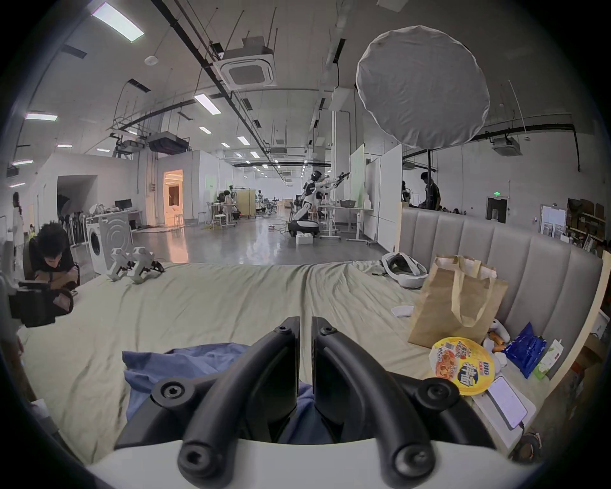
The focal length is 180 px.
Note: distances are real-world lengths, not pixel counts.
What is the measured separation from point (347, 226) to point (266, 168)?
13.854 ft

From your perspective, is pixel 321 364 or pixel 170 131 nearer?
pixel 321 364

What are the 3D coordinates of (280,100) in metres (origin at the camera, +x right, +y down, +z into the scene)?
(-0.885, -5.183, 5.167)

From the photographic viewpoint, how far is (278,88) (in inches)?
181.19

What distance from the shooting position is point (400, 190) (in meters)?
2.334

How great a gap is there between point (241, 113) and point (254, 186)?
2990 millimetres

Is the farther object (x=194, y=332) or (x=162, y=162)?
(x=162, y=162)

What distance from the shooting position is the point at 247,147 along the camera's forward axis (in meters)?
6.950

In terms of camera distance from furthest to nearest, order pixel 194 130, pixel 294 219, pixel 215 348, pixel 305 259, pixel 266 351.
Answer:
pixel 194 130 > pixel 294 219 > pixel 305 259 > pixel 215 348 > pixel 266 351

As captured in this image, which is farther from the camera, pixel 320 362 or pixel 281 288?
pixel 281 288

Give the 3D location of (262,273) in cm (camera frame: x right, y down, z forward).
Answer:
(-21.8, 14.4, 89.6)

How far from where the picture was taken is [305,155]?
706.4 centimetres

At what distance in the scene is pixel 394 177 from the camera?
2.527 metres

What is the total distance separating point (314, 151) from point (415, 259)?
7.030 metres

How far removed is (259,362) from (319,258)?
8.881ft

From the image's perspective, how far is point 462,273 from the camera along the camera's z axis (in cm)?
28.9

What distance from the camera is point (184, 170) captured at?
562.1 centimetres

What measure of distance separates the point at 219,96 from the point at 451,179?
881.8cm

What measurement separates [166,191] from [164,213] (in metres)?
0.883

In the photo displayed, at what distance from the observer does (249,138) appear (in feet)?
21.703

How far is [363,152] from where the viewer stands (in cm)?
345.2

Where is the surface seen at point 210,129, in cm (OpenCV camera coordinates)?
(-381.5, -460.5, 569.9)

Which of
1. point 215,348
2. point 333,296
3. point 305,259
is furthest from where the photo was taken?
point 305,259
